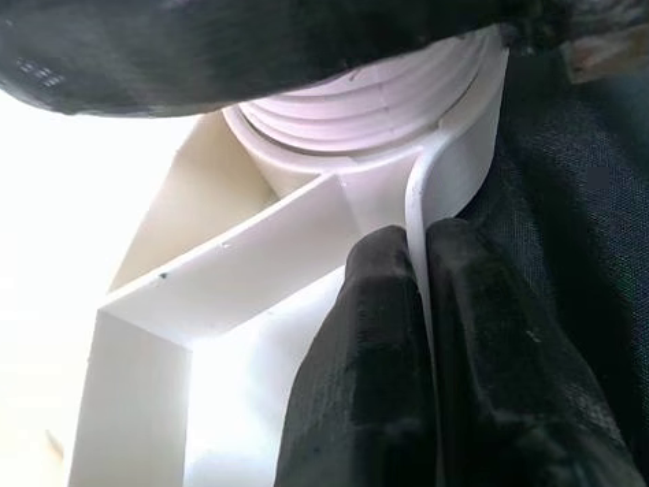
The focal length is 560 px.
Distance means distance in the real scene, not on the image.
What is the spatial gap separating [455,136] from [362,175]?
0.057ft

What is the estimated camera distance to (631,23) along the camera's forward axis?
0.06 metres

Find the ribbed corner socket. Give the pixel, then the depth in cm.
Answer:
(368,108), 8.9 cm

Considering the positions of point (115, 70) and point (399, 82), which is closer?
point (115, 70)

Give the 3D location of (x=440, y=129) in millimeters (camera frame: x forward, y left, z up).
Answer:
(90, -19, 19)

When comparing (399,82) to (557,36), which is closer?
(557,36)

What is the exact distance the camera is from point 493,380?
58 mm

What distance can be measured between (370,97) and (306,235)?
0.122ft

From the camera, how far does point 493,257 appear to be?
0.243 ft

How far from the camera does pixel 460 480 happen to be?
6.3 centimetres

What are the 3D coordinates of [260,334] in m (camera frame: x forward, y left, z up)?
(0.140, 0.015, -0.022)

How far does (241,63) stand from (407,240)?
43mm

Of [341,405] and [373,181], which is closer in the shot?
[341,405]

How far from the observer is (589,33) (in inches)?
2.25

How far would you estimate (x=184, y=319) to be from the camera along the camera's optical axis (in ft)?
0.41

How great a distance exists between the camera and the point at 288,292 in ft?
0.44

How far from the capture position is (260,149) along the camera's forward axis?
0.10 meters

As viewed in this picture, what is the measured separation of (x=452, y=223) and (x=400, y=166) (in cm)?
1.4
